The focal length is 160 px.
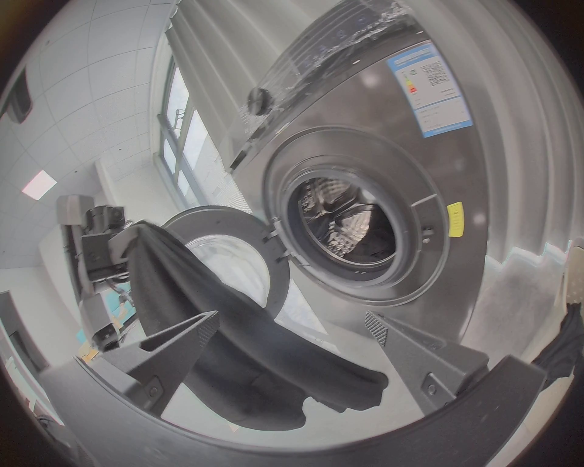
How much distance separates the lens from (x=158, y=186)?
2.817m

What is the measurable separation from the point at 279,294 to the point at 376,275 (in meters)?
0.302

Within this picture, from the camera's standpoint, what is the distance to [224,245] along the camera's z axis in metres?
0.419

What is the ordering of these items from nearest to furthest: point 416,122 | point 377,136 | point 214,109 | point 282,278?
point 416,122
point 377,136
point 282,278
point 214,109

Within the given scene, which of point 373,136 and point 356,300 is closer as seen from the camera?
point 373,136

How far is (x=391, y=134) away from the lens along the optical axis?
168 millimetres

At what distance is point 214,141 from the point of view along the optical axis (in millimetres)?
1037

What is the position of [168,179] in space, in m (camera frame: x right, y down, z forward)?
(-2.812, -1.226, 2.910)

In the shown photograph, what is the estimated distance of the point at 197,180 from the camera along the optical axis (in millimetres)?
2397

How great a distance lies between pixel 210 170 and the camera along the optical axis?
6.503 feet

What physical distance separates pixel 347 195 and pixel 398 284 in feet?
1.295

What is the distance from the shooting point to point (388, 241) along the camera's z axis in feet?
1.694

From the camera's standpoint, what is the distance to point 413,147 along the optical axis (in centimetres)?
15.9

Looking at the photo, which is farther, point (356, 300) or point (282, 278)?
point (282, 278)

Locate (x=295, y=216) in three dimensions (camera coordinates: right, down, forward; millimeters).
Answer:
(9, -49, 464)

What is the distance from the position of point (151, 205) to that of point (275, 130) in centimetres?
394.0

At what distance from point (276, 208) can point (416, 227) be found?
34.4cm

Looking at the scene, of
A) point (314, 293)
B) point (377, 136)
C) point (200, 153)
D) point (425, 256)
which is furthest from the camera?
point (200, 153)

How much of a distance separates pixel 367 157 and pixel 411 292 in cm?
29.2

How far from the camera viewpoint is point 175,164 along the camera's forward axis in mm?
2509

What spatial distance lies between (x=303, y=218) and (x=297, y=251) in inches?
4.20

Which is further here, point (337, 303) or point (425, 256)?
point (337, 303)

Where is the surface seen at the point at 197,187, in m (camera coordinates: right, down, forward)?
(-1.640, -0.799, 2.413)
